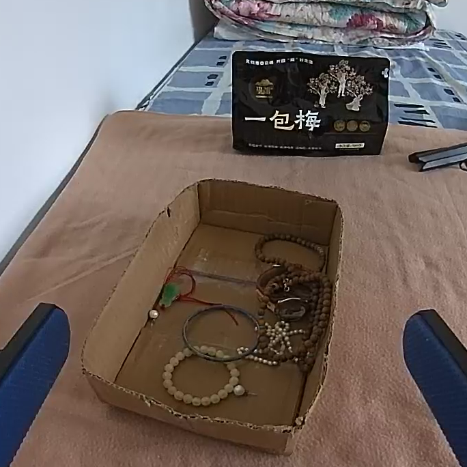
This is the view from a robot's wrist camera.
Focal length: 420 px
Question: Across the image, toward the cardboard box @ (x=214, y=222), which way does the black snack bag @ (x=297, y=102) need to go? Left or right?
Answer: left

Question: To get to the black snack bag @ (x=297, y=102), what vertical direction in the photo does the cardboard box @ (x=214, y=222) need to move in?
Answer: up

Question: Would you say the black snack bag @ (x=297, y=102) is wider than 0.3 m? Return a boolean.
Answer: false

